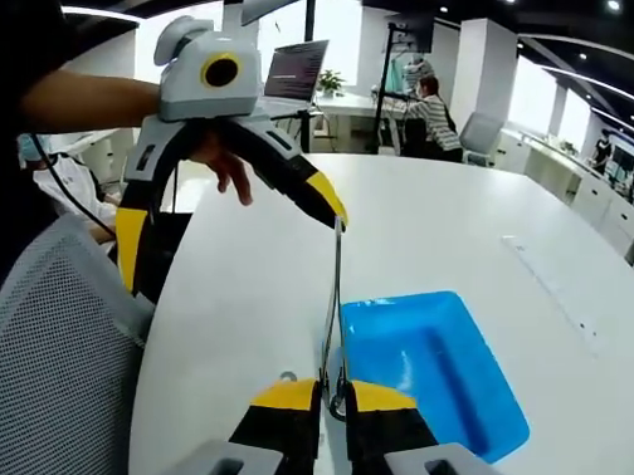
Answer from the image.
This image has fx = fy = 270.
The estimated depth of the spot at pixel <219, 264> from the camera is 34 centimetres.
The estimated depth of the spot at pixel <541, 287> from the camera is 31 centimetres.
The estimated depth of the spot at pixel <386, 60> from the camera is 153 centimetres.
The estimated depth of the spot at pixel <352, 233> from the camera is 41 centimetres.
The estimated depth of the spot at pixel <497, 76> from the camera is 287 centimetres.
